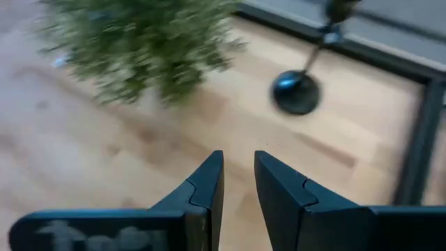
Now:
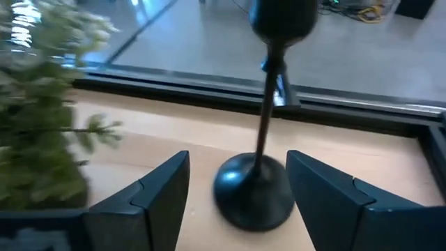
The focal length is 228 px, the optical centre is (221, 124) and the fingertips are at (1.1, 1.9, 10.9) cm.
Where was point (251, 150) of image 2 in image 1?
[301, 68]
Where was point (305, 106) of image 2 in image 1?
[347, 46]
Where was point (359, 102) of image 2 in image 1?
[389, 50]
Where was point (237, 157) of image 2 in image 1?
[292, 71]
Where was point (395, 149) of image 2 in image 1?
[400, 90]
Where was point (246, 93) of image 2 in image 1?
[318, 29]
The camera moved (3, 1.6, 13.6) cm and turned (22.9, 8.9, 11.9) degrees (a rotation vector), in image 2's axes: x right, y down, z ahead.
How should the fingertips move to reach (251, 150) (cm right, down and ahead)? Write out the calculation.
In image 1: (301, 68)
Lens distortion: small
Without the rotation = (301, 68) rotated by (-22.9, -8.9, -11.9) degrees = (258, 150)
Disparity in x = 258 - 251 = 7 px, too small to triangulate
Estimated depth ~ 22.3 cm
Right of the camera = (x - centre x) * depth / focal length = (251 - 221) * 22.3 / 228 = 2.9 cm
Down from the camera = (y - centre y) * depth / focal length = (150 - 124) * 22.3 / 228 = 2.5 cm
Offset = (right, down, depth) - fingertips = (2.9, 2.5, 22.3) - (1.1, 1.9, 10.9) = (1.8, 0.6, 11.4) cm
Would the fingertips close on that exact spot? no
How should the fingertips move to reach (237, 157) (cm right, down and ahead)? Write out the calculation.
In image 1: (292, 71)
Lens distortion: small
Without the rotation = (292, 71) rotated by (-22.9, -8.9, -11.9) degrees = (251, 154)
Disparity in x = 251 - 237 = 14 px
Pixels from centre = 251 - 221 = 30 px
Depth = (focal length * move right - pixels from centre * move ahead) / disparity = (228 * 3 - 30 * 13.6) / 14 = (684 - 408) / 14 = 276 / 14 = 19.7 cm
Right of the camera = (x - centre x) * depth / focal length = (237 - 221) * 19.7 / 228 = 1.4 cm
Down from the camera = (y - centre y) * depth / focal length = (157 - 124) * 19.7 / 228 = 2.9 cm
Offset = (right, down, depth) - fingertips = (1.4, 2.9, 19.7) - (1.1, 1.9, 10.9) = (0.3, 1.0, 8.8) cm
Would the fingertips close on that exact spot? no
